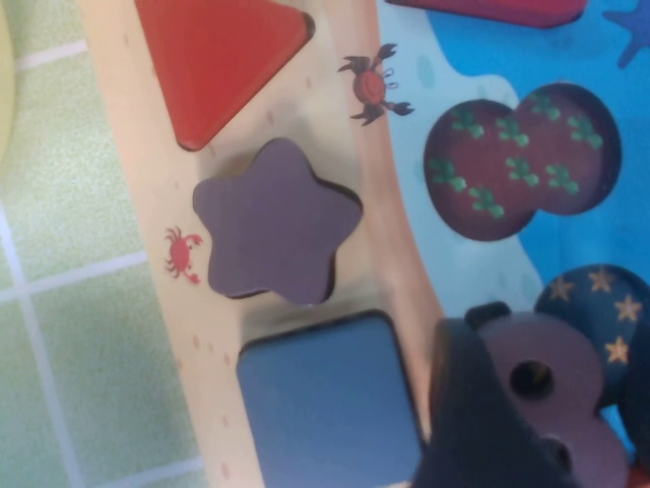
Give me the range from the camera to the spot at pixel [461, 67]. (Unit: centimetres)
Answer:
approx. 13 centimetres
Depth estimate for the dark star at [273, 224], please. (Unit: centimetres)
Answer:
approx. 12 centimetres
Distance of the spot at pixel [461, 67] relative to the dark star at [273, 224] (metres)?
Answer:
approx. 0.05 metres
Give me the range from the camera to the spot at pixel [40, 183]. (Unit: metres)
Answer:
approx. 0.13 metres
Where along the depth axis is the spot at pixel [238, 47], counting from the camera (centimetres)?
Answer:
approx. 13 centimetres
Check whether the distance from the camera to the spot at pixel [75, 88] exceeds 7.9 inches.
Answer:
nope
